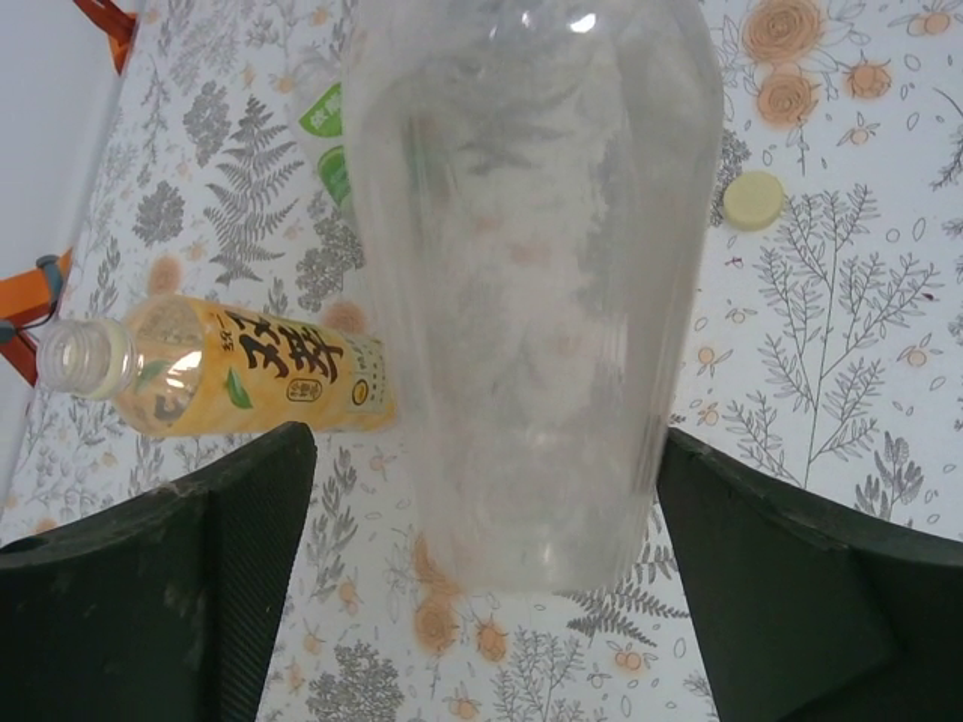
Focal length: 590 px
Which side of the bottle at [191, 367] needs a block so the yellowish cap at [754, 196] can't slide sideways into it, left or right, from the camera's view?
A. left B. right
B

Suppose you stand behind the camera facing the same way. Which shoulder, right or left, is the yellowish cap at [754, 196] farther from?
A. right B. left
B

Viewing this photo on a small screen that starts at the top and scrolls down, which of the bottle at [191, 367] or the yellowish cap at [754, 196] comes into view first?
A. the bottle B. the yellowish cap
B

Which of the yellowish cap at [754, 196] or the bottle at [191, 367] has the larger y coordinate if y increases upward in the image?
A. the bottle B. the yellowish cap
B

